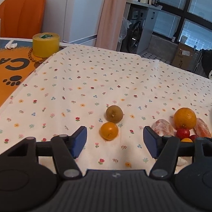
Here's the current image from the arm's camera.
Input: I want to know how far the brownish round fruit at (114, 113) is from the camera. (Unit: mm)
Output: ~229 mm.
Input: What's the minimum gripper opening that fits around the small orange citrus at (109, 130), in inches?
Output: ~1.1 in.
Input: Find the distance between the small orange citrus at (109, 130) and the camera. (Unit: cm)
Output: ~20.2 cm.
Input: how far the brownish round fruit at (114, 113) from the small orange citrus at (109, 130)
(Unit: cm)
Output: ~3.4 cm.
